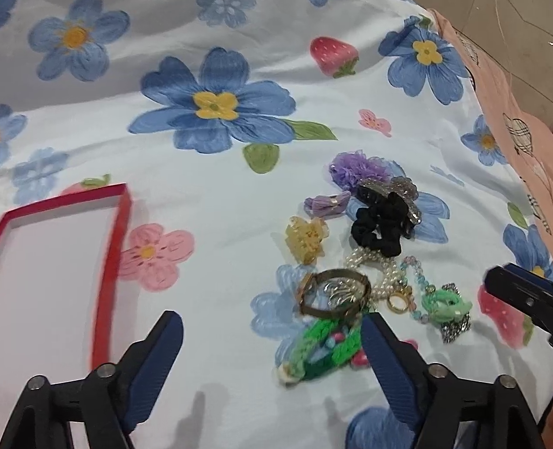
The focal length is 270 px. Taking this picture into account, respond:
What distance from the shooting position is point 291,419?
151 mm

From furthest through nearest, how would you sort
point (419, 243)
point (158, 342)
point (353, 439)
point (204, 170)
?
point (204, 170) > point (419, 243) > point (353, 439) > point (158, 342)

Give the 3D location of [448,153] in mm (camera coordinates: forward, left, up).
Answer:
(494, -373, 161)

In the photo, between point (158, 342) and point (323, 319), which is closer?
point (158, 342)

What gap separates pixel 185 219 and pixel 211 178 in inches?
2.67

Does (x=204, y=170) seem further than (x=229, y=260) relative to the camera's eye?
Yes

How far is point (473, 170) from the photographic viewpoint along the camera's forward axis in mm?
455

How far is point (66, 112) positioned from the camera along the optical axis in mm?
326

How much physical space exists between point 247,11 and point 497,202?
61.1 centimetres

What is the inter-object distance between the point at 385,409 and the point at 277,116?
0.443 metres

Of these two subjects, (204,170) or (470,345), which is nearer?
(470,345)

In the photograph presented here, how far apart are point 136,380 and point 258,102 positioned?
0.470 metres

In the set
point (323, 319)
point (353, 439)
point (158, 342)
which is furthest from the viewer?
point (323, 319)

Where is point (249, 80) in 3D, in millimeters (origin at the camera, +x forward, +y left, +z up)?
(468, 50, 277)

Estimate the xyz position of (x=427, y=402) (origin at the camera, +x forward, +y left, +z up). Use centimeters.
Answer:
(5.8, -4.5, -5.1)

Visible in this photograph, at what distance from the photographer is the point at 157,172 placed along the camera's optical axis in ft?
1.016

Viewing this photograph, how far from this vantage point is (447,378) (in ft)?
0.203

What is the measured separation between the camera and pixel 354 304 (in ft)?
0.646

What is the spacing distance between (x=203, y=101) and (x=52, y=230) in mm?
312

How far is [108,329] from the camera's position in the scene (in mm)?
173

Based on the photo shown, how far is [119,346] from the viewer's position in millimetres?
172

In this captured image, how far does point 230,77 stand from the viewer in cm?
45.1

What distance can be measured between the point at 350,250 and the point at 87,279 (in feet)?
0.862
